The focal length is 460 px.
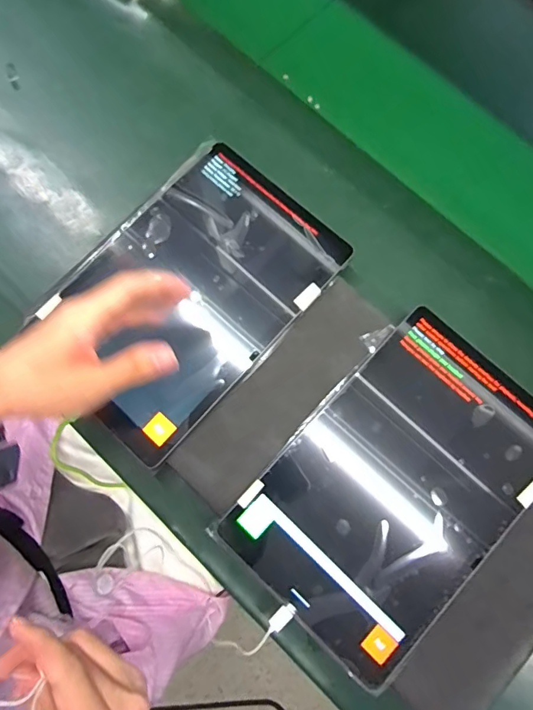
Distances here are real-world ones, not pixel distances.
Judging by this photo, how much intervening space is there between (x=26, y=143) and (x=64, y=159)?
47 mm

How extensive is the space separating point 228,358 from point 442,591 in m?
0.244

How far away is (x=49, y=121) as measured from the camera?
47.8cm

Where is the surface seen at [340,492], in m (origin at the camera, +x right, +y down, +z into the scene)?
(0.058, 0.108, 0.359)

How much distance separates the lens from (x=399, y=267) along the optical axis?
0.435 metres

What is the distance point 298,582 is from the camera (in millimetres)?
349

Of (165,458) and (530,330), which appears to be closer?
(165,458)

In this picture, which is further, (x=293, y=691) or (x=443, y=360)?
(x=293, y=691)

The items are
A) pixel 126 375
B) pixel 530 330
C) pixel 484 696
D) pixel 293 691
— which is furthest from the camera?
pixel 293 691

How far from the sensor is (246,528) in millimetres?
357

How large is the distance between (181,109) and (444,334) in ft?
1.153

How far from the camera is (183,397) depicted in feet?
1.230

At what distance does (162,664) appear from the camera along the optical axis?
1.655 feet

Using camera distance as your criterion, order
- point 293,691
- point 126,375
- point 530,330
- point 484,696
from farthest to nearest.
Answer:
point 293,691 > point 530,330 > point 484,696 > point 126,375

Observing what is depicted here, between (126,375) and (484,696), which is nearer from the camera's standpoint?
(126,375)

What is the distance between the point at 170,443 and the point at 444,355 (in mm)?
238

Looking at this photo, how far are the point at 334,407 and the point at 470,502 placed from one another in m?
0.128

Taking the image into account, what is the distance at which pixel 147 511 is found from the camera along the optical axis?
0.596 meters

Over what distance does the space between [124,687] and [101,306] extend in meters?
0.212

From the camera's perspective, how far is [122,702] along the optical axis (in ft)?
0.779

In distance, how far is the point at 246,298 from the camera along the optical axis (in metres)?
0.392

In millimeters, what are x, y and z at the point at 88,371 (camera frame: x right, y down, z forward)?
(-109, 10, 280)

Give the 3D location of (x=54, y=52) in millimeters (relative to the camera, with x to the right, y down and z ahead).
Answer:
(-230, -328, 495)
